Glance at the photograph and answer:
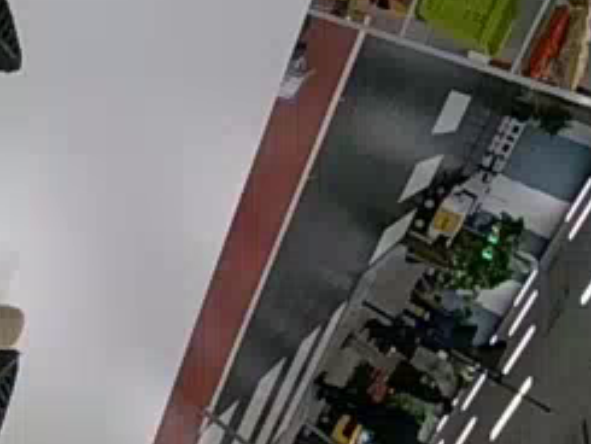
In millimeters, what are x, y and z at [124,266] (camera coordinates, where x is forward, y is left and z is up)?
(418, 141, -37)

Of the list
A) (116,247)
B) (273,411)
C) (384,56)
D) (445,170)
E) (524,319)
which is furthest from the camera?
(524,319)

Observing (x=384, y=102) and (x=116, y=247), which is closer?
(x=116, y=247)

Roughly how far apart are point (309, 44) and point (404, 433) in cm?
605.2

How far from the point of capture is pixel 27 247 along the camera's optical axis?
31.1 cm

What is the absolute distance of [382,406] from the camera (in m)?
7.238

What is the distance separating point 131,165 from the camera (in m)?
0.365

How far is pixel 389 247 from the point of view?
7.069m

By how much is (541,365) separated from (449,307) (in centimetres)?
179.2

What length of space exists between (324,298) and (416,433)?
3.169 m

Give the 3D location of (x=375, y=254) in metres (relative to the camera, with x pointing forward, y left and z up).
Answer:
(6.389, -0.923, -0.385)

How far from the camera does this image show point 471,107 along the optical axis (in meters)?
7.442

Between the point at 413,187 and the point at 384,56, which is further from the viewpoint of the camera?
the point at 413,187

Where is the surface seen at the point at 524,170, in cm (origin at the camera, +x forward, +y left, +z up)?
(971.4, -399.9, 92.2)

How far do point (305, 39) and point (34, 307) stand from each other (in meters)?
2.176

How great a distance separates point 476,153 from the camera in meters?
9.570

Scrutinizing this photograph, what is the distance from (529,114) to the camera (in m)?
9.725

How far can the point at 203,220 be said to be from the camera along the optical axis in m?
0.503

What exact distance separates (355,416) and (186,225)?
726.8 centimetres

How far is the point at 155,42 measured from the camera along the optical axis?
327 mm

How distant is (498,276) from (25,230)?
8923 mm

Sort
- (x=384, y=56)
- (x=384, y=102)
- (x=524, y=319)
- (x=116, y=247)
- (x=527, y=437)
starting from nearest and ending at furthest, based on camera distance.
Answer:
(x=116, y=247) < (x=384, y=56) < (x=384, y=102) < (x=527, y=437) < (x=524, y=319)

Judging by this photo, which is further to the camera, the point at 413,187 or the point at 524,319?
the point at 524,319
